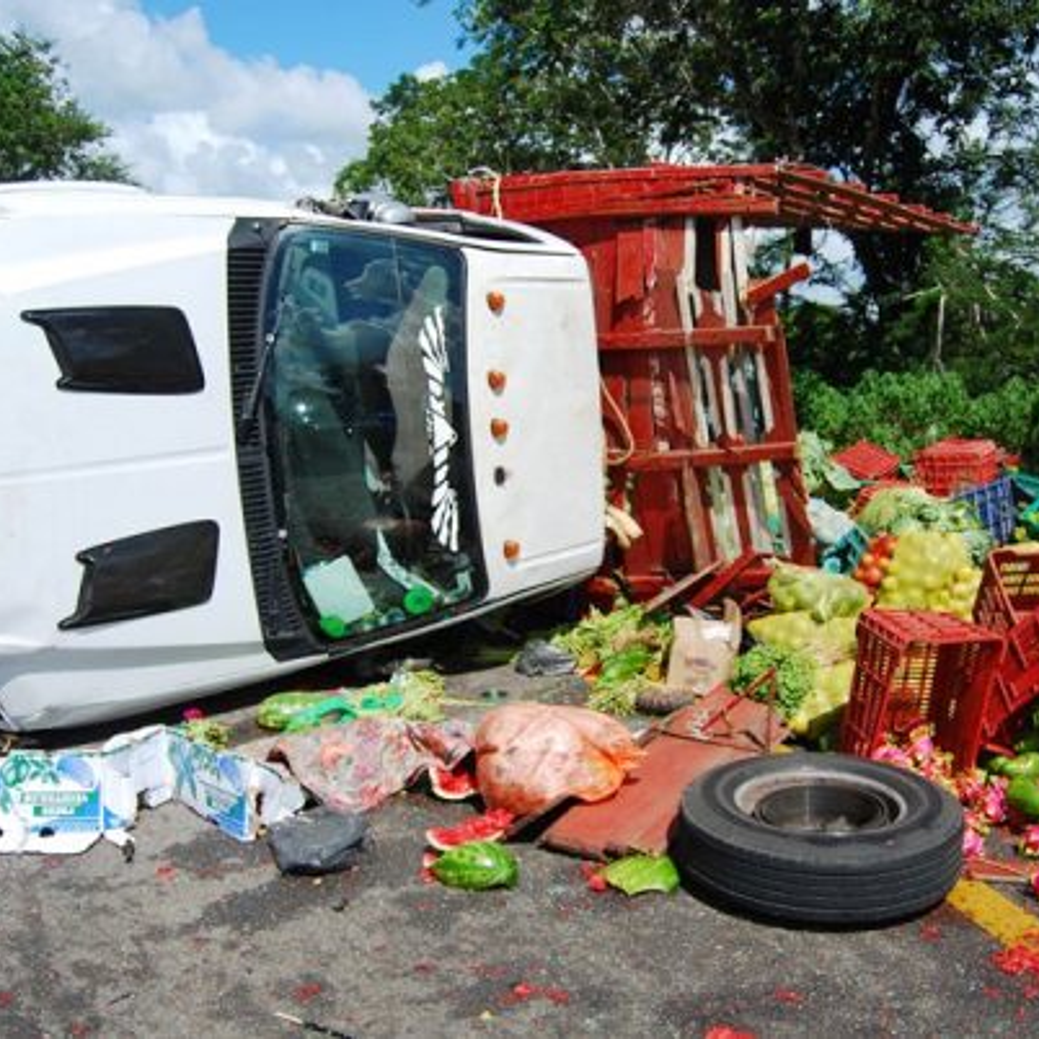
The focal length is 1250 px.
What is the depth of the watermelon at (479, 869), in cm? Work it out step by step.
Edge pixels: (428, 868), (518, 865)
Real size ≈ 31.4 cm
Size in pixels = √((518 - 428)² + (868 - 865)²) = 90 px
Distance from the camera = focal length · real size / size in pixels = 1250 · 31.4 / 90 = 436.1 cm
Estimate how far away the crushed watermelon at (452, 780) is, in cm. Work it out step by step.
Edge pixels: (428, 782), (475, 782)
Real size ≈ 19.0 cm
Size in pixels = 475 - 428 = 47 px
Distance from the camera = focal length · real size / size in pixels = 1250 · 19.0 / 47 = 505.3 cm
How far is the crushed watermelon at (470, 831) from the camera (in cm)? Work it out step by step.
Edge pixels: (424, 839), (515, 821)
Real size ≈ 35.0 cm
Size in pixels = √((515 - 424)² + (839 - 821)²) = 93 px
Distance from the camera = focal length · real size / size in pixels = 1250 · 35.0 / 93 = 470.4 cm
